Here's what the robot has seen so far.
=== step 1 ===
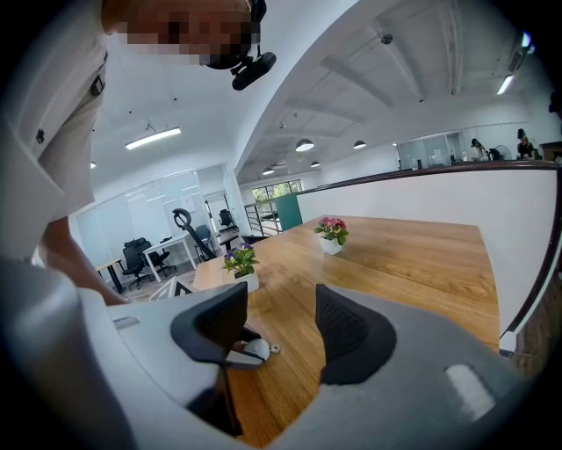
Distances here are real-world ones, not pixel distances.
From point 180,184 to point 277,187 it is 3.66 metres.
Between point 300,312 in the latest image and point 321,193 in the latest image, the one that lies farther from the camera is point 321,193 in the latest image.
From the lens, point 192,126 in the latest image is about 2.68 metres away.
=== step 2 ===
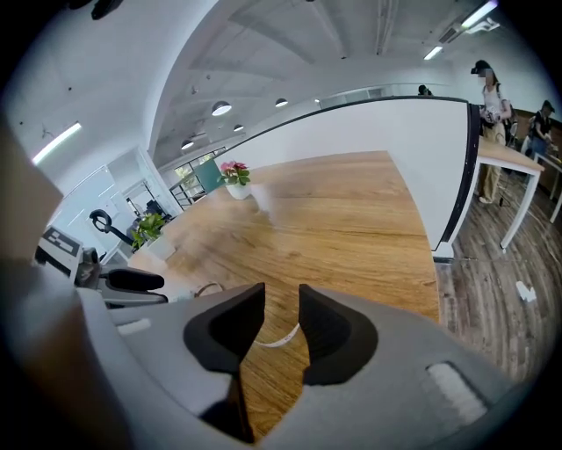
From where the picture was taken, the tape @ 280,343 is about 0.11 metres away.
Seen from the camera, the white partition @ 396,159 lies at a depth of 0.48 metres.
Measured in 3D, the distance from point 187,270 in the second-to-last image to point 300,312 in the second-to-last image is 3.38 metres.
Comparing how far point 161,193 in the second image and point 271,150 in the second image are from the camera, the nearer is point 271,150 in the second image.
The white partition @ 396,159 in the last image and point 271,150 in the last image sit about 0.71 metres from each other.
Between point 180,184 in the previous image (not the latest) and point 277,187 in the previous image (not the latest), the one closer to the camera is point 180,184 in the previous image (not the latest).
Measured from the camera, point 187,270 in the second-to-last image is 2.61 metres away.
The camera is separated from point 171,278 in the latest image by 0.24 metres.
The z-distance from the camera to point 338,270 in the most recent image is 0.16 metres.
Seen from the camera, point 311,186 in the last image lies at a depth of 0.39 metres.
